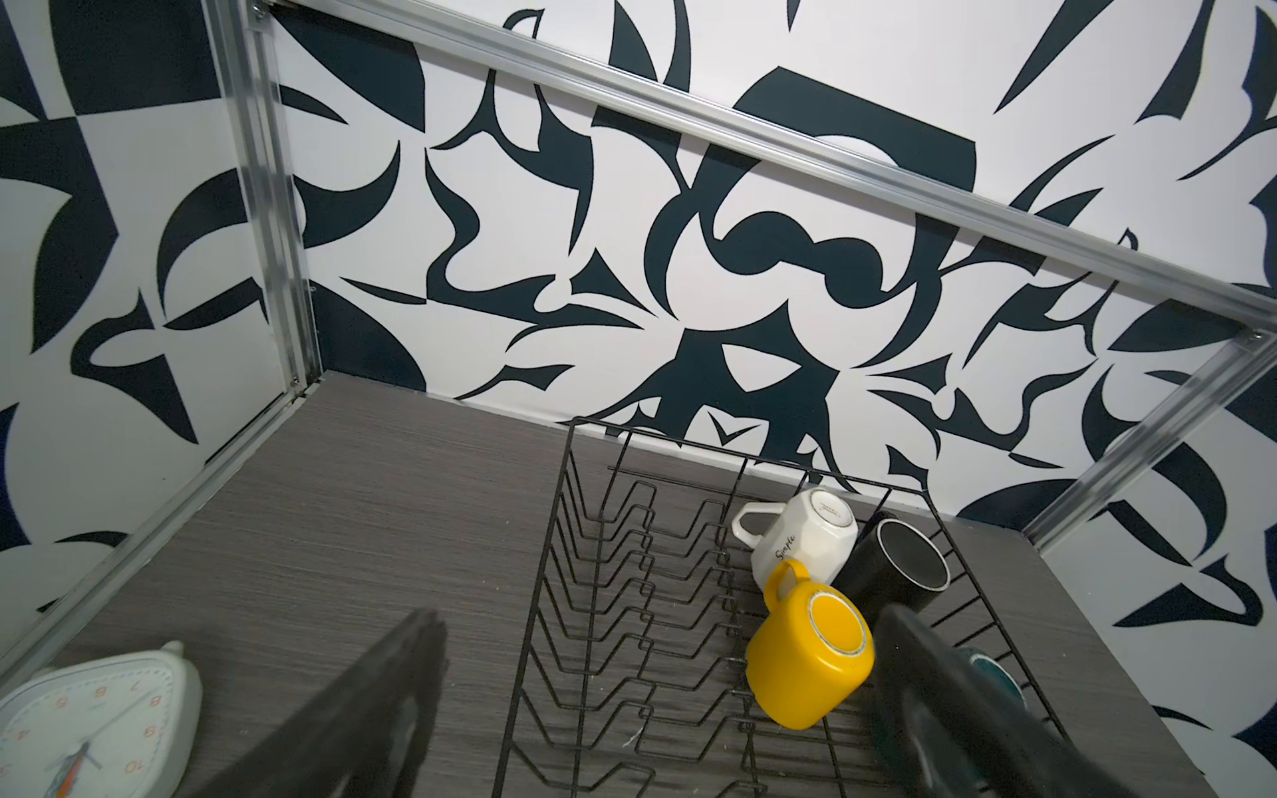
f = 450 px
what's the real distance the black mug located at [898, 569] to the yellow mug located at [809, 655]
Answer in millimeters. 153 mm
Which one's nearer, the black mug located at [898, 569] or the yellow mug located at [809, 655]? the yellow mug
The yellow mug located at [809, 655], length end to end in millimeters? 120 mm
